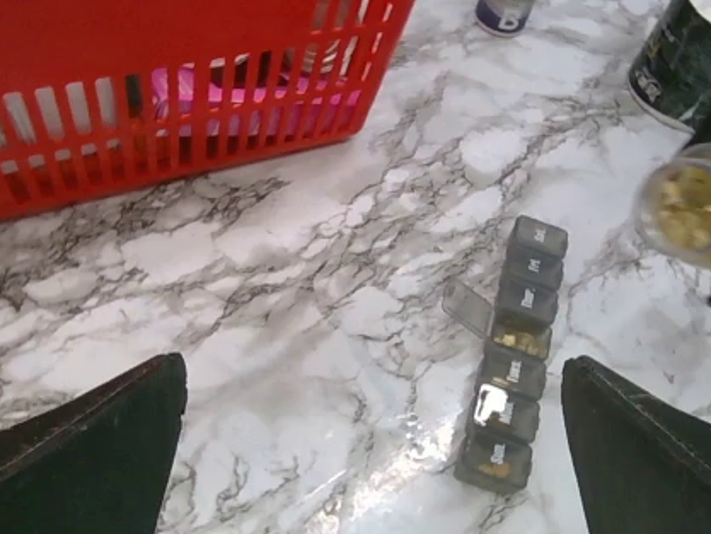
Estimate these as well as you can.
What depth does the camera see pixel column 589, row 246 at? [m] Number only. -> 0.501
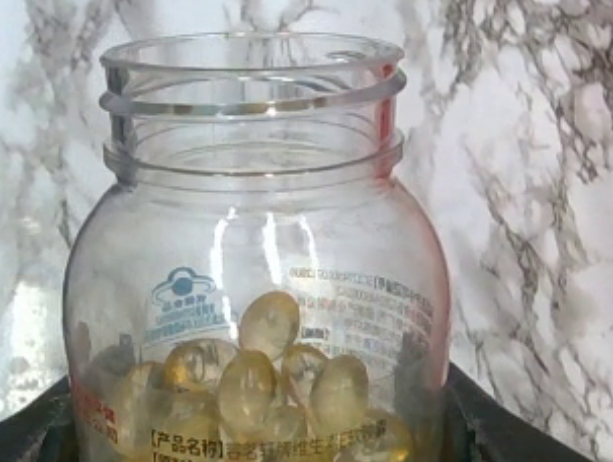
What depth does the camera see pixel column 381, row 414 at? [m] Number only. -> 0.090
